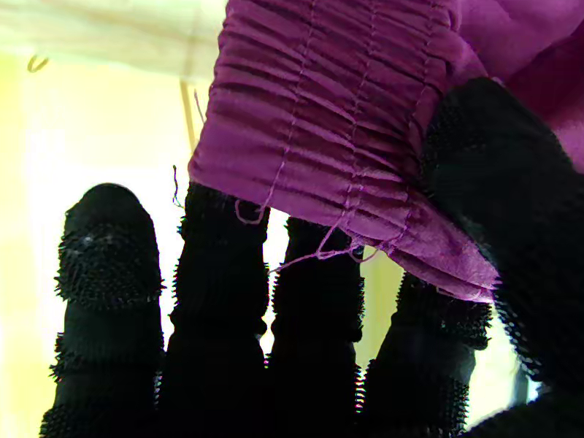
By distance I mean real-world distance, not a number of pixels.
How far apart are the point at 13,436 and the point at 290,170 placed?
1.542 ft

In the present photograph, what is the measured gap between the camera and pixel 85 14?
0.297 metres

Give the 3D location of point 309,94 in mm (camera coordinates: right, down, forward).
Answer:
(4, -28, 88)

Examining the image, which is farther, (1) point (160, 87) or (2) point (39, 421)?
(1) point (160, 87)

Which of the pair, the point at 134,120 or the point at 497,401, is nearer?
the point at 134,120

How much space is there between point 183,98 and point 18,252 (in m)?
0.274

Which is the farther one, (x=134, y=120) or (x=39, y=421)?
(x=134, y=120)

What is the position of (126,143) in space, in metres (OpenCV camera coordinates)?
(-0.211, -0.096, 0.507)

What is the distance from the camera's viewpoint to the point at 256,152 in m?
0.087

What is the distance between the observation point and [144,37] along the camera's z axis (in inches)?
13.59

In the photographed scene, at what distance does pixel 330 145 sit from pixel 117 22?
302 millimetres

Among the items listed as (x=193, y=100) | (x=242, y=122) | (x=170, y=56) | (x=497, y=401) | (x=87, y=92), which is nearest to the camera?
(x=242, y=122)

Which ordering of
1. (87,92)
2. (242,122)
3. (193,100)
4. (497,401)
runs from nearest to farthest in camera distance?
(242,122)
(87,92)
(193,100)
(497,401)

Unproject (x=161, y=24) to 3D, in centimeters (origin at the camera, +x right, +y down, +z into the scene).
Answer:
(-10.4, -15.5, 31.5)

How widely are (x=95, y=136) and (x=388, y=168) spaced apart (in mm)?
480

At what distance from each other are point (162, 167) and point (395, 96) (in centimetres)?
48.8

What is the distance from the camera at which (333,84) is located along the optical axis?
90 millimetres

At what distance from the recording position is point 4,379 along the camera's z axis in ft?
1.307

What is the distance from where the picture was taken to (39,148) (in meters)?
0.451

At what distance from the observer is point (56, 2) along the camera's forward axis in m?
0.278

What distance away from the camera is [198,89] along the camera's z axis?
55.1 centimetres

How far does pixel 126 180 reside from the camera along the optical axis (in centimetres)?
51.0
